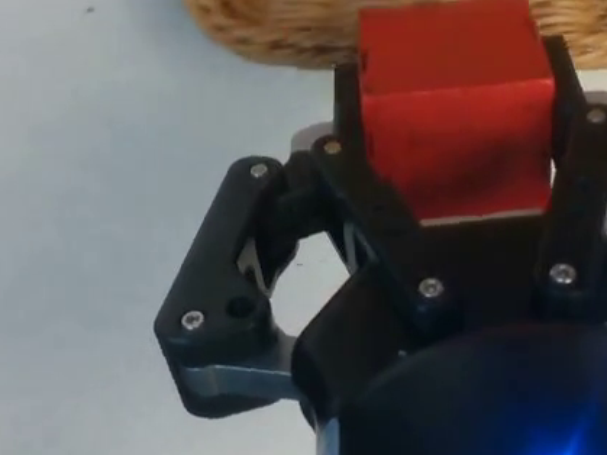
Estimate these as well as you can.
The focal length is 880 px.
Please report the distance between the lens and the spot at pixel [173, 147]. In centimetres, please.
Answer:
42 centimetres
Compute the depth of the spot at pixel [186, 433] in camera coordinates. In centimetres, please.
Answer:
56 centimetres
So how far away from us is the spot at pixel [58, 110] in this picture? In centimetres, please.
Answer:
41 centimetres
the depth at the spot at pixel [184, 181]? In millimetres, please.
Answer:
432 millimetres
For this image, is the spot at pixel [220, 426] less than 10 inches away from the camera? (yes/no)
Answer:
No
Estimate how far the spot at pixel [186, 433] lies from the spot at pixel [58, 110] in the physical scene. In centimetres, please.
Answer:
24 centimetres
